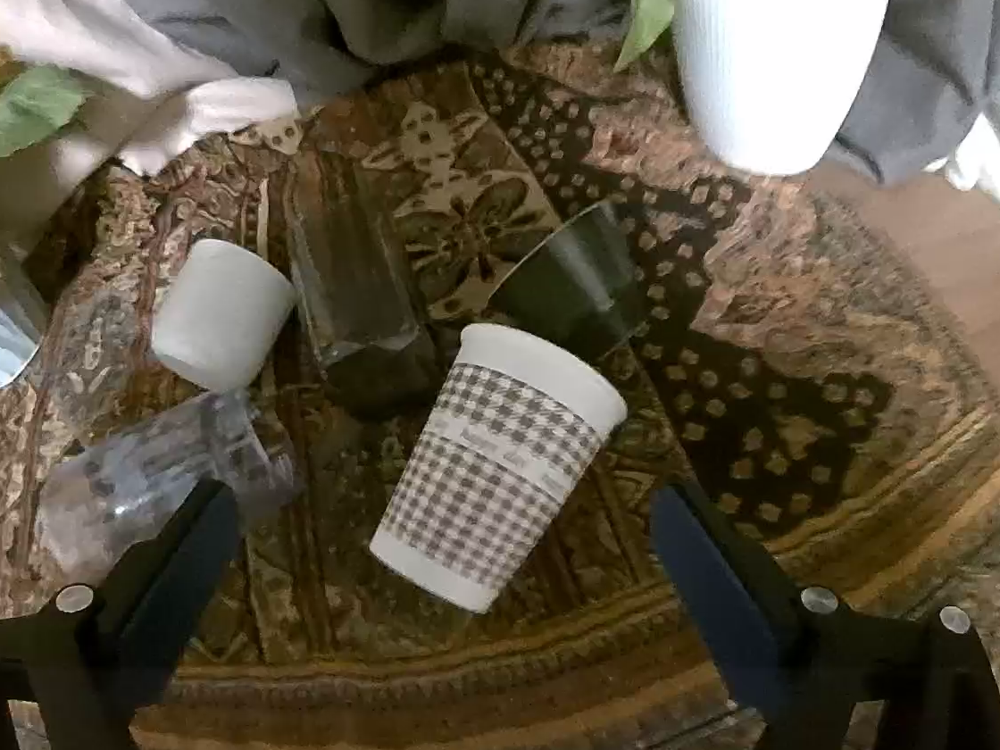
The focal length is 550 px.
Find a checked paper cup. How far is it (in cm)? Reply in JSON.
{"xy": [495, 460], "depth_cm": 18.2}
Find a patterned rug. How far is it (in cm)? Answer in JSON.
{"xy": [836, 396], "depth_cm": 21.3}
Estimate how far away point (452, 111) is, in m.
0.403
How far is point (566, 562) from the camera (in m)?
0.208
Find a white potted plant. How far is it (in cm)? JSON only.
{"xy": [775, 49], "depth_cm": 21.8}
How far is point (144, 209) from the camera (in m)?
0.446
